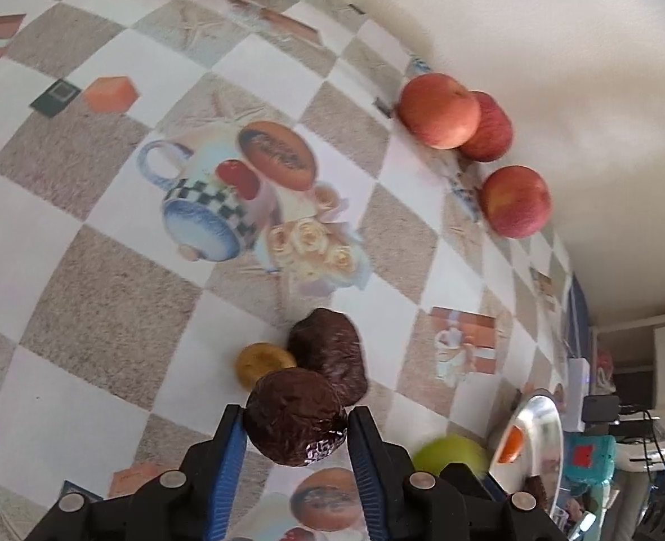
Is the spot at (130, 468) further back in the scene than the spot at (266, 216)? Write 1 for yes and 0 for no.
0
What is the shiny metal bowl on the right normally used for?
It is normally used for holding food.
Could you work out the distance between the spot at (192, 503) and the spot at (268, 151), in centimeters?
18.0cm
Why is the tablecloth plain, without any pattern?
It is not plain; it has a checkered pattern with printed pictures.
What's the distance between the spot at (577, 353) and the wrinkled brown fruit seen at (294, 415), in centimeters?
56.9cm
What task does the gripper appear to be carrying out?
It appears to be grasping a dark brown, wrinkled item at the table.
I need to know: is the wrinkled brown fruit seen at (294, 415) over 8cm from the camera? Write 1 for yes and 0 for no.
1
